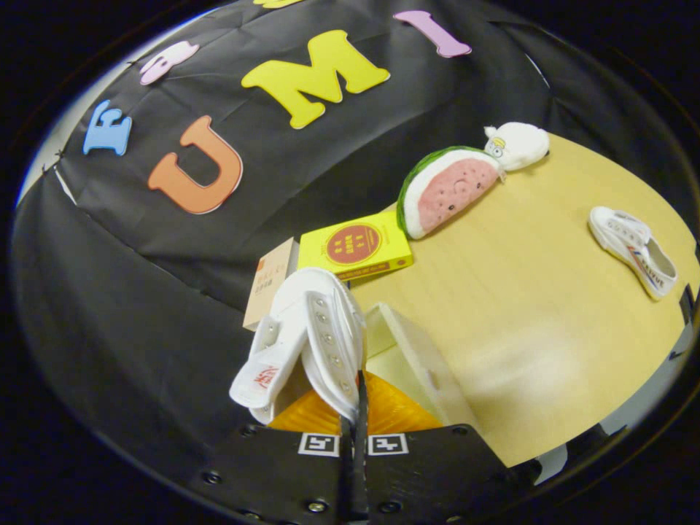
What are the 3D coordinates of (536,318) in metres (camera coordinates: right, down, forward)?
(0.303, 0.104, 0.282)

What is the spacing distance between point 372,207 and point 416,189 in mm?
311

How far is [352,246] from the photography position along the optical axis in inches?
20.81

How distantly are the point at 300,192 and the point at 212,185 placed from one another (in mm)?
294

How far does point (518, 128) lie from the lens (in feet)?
1.224

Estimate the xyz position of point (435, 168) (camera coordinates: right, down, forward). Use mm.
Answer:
(180, -232, 439)

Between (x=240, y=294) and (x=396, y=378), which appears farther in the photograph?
(x=240, y=294)

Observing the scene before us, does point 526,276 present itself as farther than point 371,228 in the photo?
No

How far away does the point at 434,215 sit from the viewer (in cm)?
46.4

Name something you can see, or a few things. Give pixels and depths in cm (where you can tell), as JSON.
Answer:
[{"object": "storage box", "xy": [417, 364], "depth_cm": 21.0}, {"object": "yellow box", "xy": [355, 248], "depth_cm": 52.3}, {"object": "tan carton", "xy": [269, 288], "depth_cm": 57.7}, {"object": "small white plush", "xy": [517, 144], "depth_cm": 38.7}, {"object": "watermelon-slice plush", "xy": [446, 189], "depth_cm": 43.8}, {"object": "white canvas shoe", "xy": [308, 332]}]

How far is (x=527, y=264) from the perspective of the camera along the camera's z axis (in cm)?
34.0

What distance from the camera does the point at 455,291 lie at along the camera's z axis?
0.407 m

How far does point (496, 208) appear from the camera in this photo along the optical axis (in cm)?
44.4

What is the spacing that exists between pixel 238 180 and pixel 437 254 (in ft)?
2.013

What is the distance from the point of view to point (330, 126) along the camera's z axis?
563 mm

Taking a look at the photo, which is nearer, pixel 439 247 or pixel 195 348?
pixel 439 247

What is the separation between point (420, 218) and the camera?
474 millimetres

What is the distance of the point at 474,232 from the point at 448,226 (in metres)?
0.069
